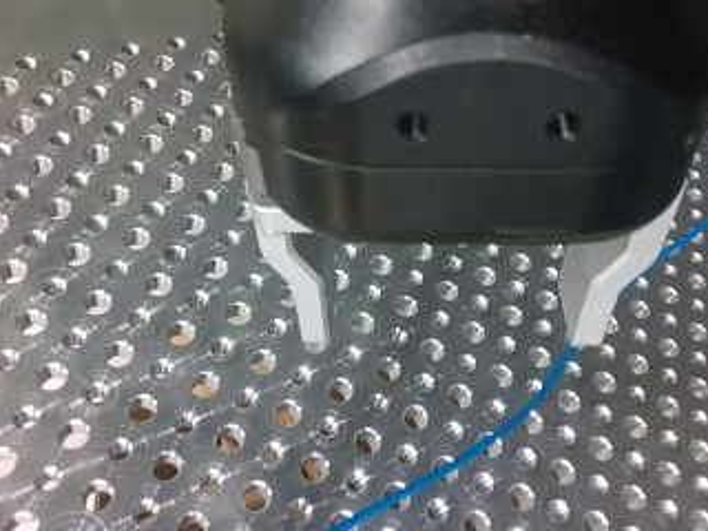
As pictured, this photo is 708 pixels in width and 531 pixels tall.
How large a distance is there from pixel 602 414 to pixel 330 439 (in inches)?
4.31

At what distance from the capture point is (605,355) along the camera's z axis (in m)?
0.271

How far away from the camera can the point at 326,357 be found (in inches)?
9.33

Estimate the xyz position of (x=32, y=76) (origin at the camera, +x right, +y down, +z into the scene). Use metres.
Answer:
(-0.123, -0.073, 0.272)

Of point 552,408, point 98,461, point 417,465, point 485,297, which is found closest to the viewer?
point 98,461

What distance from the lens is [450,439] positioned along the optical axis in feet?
0.760

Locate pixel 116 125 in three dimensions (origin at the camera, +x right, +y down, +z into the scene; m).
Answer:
(-0.092, -0.054, 0.271)

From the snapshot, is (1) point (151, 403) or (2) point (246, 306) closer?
(1) point (151, 403)

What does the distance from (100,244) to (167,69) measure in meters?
0.093

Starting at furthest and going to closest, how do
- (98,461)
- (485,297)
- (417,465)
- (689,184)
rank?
(689,184), (485,297), (417,465), (98,461)

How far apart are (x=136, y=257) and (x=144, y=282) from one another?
0.010 meters

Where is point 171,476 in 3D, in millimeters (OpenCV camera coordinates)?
(-55, 64, 207)

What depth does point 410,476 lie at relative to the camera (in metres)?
0.220

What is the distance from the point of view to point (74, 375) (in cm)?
21.4

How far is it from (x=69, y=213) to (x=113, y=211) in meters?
0.014

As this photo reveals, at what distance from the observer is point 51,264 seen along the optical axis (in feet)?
0.761

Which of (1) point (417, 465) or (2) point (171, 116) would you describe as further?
(2) point (171, 116)

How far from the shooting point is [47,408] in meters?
0.207

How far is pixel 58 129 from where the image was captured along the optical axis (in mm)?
262

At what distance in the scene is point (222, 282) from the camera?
0.243 metres

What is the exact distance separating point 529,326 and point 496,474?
0.211 ft

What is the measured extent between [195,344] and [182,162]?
78 millimetres
